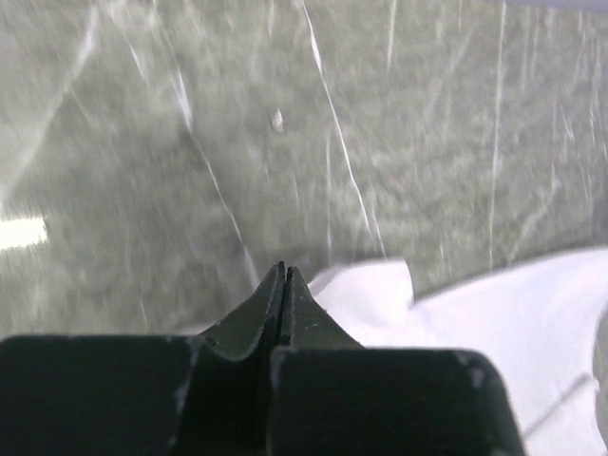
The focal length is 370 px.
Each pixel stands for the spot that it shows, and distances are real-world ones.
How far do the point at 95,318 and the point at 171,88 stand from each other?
0.129 metres

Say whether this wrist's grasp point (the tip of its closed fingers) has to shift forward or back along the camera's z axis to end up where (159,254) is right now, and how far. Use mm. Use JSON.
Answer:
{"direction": "forward", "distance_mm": 56}

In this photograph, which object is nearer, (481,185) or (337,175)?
(337,175)

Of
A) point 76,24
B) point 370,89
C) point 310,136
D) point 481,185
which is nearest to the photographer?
point 76,24

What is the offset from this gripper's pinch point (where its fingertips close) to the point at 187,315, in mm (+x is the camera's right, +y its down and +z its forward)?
(-61, 32, 66)

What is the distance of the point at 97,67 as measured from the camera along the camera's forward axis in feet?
0.605

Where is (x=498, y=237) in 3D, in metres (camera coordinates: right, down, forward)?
(0.198, 0.008, 0.374)

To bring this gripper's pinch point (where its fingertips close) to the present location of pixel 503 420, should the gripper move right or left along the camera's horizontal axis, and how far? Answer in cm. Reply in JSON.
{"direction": "right", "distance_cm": 2.2}

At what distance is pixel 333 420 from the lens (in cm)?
3.0

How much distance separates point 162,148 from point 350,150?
0.130 m

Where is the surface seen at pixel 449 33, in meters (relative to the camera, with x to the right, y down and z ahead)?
(0.128, -0.171, 0.320)

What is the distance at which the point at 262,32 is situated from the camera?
0.753 feet

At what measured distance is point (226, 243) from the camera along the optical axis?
0.225 meters

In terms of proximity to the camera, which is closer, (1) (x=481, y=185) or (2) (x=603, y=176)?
(1) (x=481, y=185)

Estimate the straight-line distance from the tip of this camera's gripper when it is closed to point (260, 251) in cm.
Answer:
9.1

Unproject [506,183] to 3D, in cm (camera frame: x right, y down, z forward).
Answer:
(20.9, -4.8, 37.7)

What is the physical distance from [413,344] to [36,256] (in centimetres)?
27.4

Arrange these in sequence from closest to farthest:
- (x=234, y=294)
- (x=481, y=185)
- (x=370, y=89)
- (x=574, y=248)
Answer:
(x=234, y=294)
(x=370, y=89)
(x=481, y=185)
(x=574, y=248)

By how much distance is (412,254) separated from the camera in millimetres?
310

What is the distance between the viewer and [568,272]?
1.503 feet

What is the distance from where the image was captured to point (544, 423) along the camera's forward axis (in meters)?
0.447

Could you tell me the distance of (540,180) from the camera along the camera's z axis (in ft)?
1.348

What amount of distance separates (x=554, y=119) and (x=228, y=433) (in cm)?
49.9

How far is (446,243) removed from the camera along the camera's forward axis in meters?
0.332

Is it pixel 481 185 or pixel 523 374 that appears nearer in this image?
pixel 481 185

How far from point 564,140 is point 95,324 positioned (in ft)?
1.669

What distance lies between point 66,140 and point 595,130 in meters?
0.582
